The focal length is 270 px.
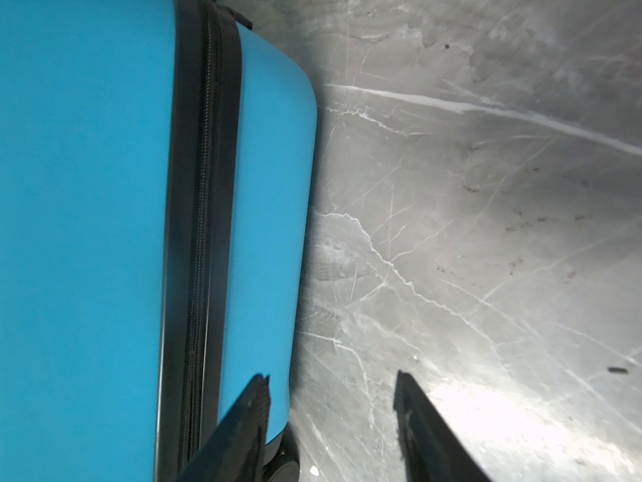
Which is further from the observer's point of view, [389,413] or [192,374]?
[389,413]

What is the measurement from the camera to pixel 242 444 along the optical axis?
0.227ft

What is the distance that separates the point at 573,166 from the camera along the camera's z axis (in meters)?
0.125

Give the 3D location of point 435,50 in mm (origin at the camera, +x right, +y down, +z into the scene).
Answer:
(72, -112, 164)

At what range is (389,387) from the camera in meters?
0.209

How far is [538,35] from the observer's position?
129mm

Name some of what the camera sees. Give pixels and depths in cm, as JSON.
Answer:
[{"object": "zip", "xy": [200, 209], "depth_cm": 14.9}]

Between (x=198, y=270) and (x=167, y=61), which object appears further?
(x=198, y=270)

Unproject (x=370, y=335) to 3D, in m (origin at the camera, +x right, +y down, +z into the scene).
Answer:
(0.040, 0.070, 0.218)

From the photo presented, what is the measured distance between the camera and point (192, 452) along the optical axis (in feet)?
0.573

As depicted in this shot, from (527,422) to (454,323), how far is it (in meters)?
0.058

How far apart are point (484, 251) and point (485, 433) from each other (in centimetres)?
10.4

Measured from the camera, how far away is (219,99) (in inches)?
5.67

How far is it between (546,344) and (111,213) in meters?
0.222

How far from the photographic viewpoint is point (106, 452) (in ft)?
0.471

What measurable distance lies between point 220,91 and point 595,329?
8.53 inches

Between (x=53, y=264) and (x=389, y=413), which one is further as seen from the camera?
(x=389, y=413)

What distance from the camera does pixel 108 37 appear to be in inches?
4.47
